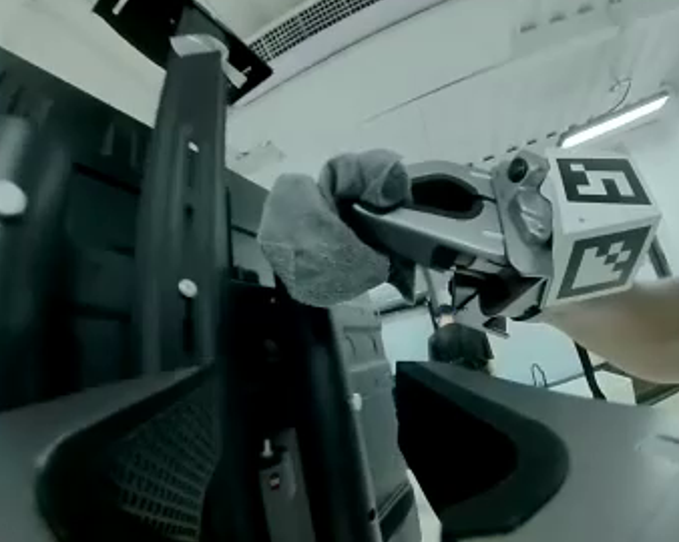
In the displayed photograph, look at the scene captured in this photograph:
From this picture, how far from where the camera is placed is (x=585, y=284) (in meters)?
0.168

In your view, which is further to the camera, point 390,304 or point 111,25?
point 390,304

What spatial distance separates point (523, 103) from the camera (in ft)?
7.141

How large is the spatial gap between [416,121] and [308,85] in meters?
1.214

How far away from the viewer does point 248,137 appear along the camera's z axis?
1572 millimetres

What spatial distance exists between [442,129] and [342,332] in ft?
8.581

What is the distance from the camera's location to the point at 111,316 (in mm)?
142

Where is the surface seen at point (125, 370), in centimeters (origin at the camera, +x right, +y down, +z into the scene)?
(-11.4, 5.8, 14.2)

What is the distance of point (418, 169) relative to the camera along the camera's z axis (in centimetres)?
22.1

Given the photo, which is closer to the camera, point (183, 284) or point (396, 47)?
point (183, 284)

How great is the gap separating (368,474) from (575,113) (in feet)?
11.876

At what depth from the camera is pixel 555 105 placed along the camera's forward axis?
2.253m

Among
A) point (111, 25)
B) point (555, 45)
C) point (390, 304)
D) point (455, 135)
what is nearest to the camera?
point (111, 25)

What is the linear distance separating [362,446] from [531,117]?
10.506 ft

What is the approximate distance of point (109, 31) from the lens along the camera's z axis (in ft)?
3.016

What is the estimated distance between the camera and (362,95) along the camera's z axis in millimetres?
1443

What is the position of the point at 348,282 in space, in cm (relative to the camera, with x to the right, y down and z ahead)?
(0.6, 0.7, 19.6)

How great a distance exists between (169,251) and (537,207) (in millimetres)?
241

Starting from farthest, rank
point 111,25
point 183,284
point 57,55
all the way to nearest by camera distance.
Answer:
point 57,55
point 111,25
point 183,284

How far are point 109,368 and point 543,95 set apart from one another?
311.4cm

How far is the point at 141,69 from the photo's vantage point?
1.180 m

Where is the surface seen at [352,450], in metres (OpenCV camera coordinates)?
(0.012, 0.137, 0.221)
